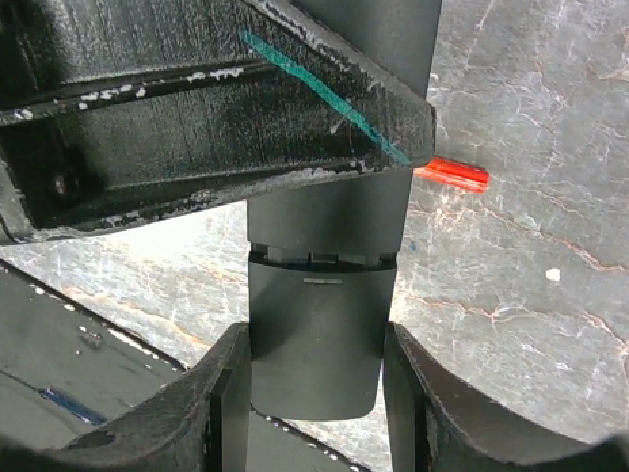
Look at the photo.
- What depth would a depth sensor at the camera report for the surface at 433,404, in mm? Tell me briefly.
- About 87 mm.
- Between the surface at 186,345 and the surface at 479,364, what's the distance, in mm? Tell me briefly.
- They're about 159 mm apart.
- Which of these is closer to the viewer: the surface at 479,364 or the surface at 41,179? Tell me briefly.
- The surface at 41,179, I think.
- Now find how far the surface at 553,183 is from the surface at 41,179. Measure in mm. Tell me briefly.
- About 220 mm apart.
